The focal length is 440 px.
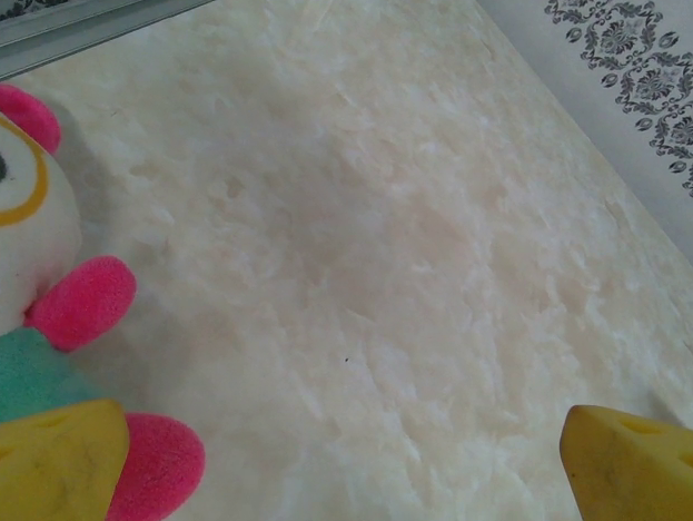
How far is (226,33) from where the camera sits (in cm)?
29.0

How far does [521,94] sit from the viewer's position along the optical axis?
444mm

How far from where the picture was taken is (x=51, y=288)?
0.15 meters

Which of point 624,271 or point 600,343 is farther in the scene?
point 624,271

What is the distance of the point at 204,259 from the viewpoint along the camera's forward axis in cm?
23.4

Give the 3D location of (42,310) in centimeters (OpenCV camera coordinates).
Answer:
(-10.5, 1.7, 14.8)

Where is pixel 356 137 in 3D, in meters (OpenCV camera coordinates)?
(0.007, -0.088, 0.316)

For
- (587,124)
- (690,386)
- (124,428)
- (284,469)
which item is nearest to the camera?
(124,428)

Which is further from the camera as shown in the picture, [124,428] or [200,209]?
[200,209]

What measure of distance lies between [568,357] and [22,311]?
1.172 ft

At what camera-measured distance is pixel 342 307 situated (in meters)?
0.26

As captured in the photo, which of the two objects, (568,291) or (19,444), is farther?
(568,291)

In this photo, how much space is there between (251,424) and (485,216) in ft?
0.79

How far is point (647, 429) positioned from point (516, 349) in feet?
0.84

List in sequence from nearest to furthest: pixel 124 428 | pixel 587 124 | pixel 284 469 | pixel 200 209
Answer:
pixel 124 428 → pixel 284 469 → pixel 200 209 → pixel 587 124

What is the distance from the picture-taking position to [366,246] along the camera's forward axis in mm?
289

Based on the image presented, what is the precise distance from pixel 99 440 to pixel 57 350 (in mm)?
85

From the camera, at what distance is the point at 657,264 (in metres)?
0.47

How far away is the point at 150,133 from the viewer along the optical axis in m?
0.24

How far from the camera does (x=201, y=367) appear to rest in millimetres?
215

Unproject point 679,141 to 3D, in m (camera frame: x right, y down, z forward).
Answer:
(0.343, -0.122, 0.452)

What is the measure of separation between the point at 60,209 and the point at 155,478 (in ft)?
0.33

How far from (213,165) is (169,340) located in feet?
0.34
